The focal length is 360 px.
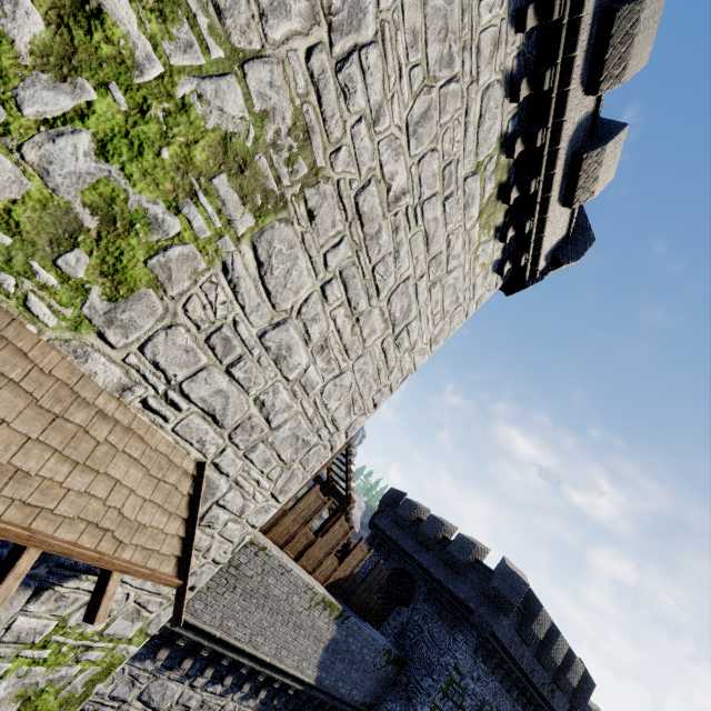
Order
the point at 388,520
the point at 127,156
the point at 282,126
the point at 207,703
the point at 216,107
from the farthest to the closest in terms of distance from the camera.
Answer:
1. the point at 388,520
2. the point at 207,703
3. the point at 282,126
4. the point at 216,107
5. the point at 127,156

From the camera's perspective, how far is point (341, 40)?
4.09 m

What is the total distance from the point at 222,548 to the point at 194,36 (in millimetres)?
7418

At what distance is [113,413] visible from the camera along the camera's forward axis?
13.4 feet

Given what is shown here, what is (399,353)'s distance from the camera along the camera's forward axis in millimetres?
7965

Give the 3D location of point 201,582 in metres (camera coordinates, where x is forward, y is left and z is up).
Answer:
(6.67, 2.89, -4.26)

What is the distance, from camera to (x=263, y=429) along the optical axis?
19.7 ft

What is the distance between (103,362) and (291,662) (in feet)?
44.7

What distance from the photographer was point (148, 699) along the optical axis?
991cm

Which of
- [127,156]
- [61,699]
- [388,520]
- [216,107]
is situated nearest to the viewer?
[127,156]

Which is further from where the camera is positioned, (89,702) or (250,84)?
(89,702)

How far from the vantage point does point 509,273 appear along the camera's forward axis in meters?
10.2

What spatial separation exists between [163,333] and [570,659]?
1055 inches

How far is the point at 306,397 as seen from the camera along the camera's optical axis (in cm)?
641

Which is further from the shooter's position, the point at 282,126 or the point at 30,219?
the point at 282,126

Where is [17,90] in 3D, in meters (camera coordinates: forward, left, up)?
(2.63, 2.51, 1.96)

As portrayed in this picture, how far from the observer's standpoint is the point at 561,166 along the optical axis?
27.4 feet

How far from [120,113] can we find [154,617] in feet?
24.6

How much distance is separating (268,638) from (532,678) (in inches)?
626

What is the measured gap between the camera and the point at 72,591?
190 inches

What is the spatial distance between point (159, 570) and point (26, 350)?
129 inches

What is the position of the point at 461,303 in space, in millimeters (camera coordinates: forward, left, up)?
(8969, -2677, 1303)
